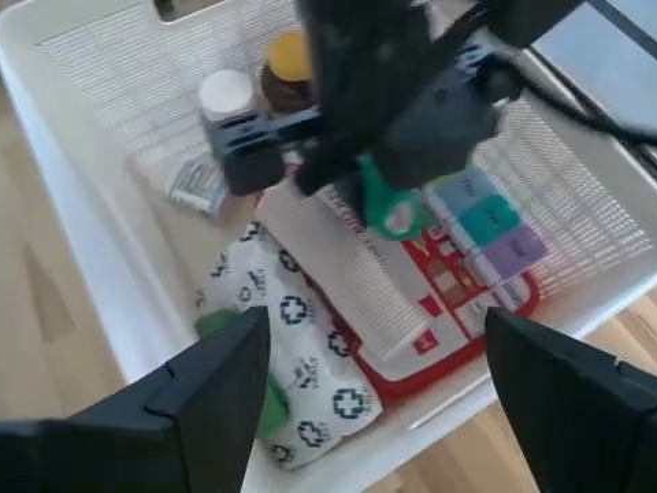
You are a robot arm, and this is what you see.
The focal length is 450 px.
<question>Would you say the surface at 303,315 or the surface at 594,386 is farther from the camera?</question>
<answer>the surface at 303,315</answer>
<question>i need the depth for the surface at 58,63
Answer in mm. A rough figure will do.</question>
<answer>328 mm</answer>
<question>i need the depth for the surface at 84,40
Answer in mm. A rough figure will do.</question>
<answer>329 mm</answer>
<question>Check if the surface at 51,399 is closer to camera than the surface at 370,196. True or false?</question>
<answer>false</answer>
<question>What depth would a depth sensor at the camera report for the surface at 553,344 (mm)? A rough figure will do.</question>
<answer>80 mm</answer>
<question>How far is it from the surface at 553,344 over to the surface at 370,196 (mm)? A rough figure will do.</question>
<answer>212 mm</answer>
